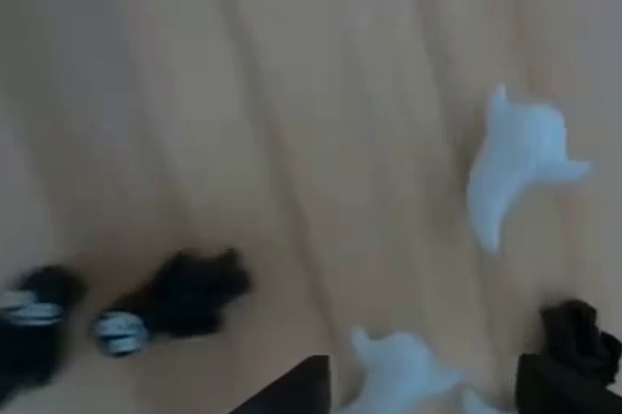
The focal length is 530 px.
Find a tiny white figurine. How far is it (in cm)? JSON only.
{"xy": [522, 161], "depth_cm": 11.6}
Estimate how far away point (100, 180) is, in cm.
11.4
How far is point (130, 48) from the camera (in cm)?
10.9
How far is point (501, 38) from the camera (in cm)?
11.8
